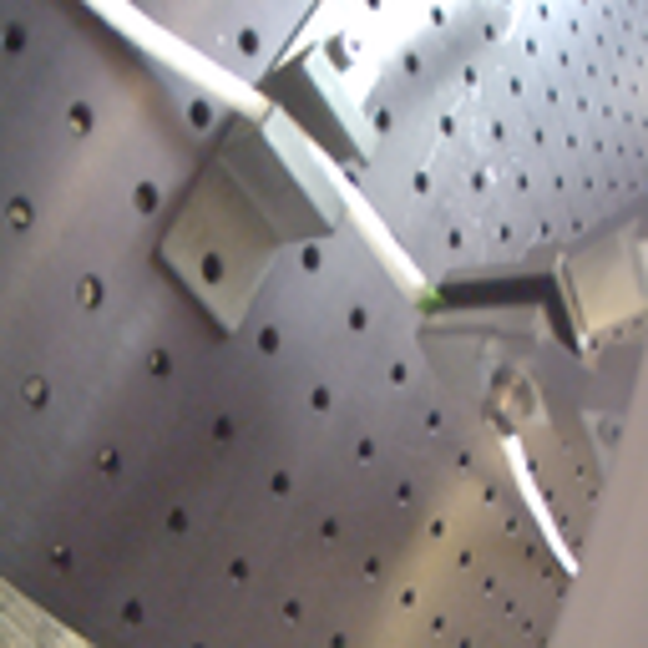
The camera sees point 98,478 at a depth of 13.1 centimeters.
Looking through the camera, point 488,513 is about 22.7 centimeters away.
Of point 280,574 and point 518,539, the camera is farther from point 518,539.
